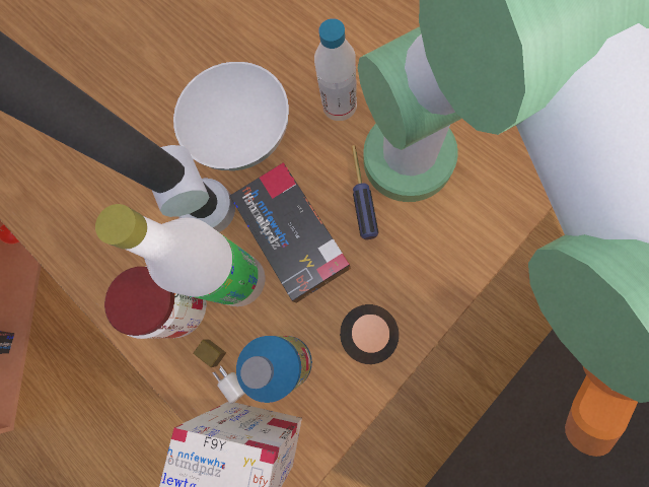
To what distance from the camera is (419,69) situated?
0.33m

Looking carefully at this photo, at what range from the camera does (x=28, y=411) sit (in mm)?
1350

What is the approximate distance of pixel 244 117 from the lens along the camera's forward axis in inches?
25.19

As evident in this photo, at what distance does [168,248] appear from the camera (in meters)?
0.35

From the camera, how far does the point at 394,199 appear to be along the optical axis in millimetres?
586

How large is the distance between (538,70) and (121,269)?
0.59 meters

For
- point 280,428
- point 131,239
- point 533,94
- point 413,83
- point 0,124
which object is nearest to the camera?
point 533,94

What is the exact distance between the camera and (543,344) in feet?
4.03

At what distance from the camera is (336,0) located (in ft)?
2.22

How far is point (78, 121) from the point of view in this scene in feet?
1.06

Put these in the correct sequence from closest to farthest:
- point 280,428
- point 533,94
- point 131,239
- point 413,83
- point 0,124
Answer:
point 533,94 → point 131,239 → point 413,83 → point 280,428 → point 0,124

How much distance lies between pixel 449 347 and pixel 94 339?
45.61 inches

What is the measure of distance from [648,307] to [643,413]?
63.2cm

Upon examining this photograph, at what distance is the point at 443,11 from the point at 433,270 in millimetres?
384

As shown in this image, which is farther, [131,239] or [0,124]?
[0,124]

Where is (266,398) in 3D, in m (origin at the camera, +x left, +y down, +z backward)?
(0.061, 0.162, -0.433)

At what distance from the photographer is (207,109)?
63.0 cm

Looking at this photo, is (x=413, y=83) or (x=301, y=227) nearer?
(x=413, y=83)

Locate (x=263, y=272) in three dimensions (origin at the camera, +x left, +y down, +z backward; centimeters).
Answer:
(8.6, 4.0, -57.8)

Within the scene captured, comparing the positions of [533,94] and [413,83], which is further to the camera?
[413,83]

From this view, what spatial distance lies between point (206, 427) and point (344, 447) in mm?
199

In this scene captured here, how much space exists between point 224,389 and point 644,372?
0.45m

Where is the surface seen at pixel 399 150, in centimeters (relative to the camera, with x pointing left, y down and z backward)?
(-9.1, -11.3, -50.3)
